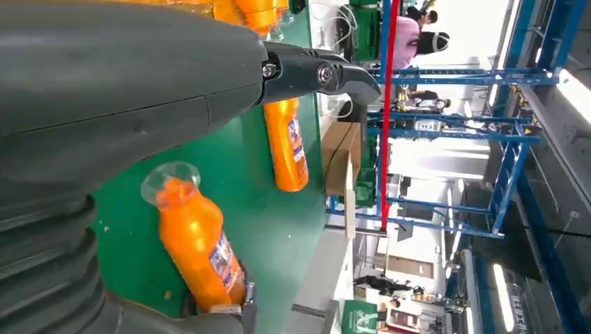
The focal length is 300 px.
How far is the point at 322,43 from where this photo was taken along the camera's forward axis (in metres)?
0.91

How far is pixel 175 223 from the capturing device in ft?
1.11

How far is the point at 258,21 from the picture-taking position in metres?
0.46
